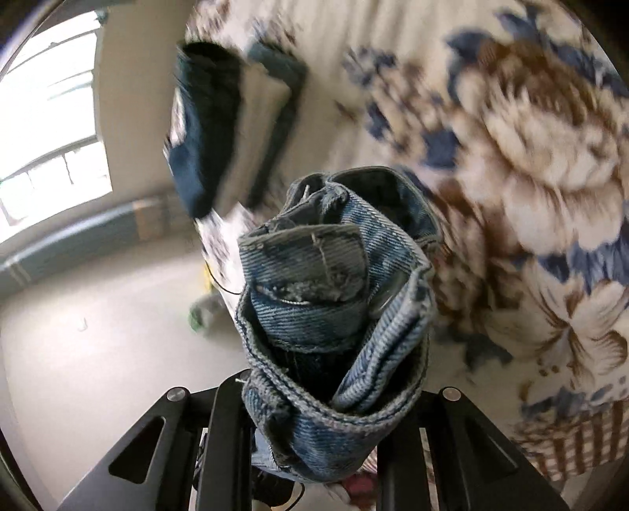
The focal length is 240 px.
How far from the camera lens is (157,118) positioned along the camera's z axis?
1.123m

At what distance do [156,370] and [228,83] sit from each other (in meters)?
1.799

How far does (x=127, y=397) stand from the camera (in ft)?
3.744

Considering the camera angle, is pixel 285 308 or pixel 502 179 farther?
pixel 502 179

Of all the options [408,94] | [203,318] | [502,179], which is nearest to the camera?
[502,179]

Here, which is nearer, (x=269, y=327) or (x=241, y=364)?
(x=269, y=327)

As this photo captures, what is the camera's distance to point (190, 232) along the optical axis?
82.89 inches

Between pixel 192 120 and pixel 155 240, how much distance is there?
82.43 inches

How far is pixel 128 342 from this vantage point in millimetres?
1355

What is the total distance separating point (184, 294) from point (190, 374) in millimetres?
658

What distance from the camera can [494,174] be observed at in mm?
160

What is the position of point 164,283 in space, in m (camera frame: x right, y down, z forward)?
(-1.223, 0.143, 1.743)

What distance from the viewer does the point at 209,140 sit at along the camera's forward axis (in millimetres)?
272

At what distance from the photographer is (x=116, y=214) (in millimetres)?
1406

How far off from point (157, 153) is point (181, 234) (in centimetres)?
87.0

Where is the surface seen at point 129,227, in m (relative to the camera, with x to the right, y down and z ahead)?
(-1.524, -0.333, 1.584)

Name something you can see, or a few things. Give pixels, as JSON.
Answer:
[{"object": "window", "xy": [47, 118]}, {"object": "pale floor", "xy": [98, 334]}, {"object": "jeans", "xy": [334, 315]}, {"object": "flowered bedspread", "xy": [531, 157]}]

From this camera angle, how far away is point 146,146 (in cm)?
125.4
